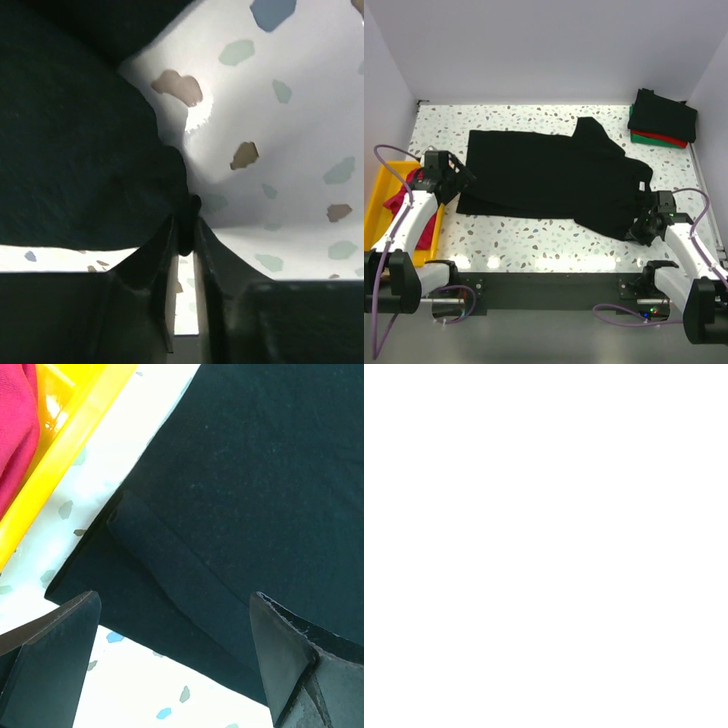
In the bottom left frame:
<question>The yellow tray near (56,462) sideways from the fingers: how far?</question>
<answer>left by 55 millimetres</answer>
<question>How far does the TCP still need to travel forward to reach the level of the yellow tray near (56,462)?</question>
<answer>43 millimetres</answer>
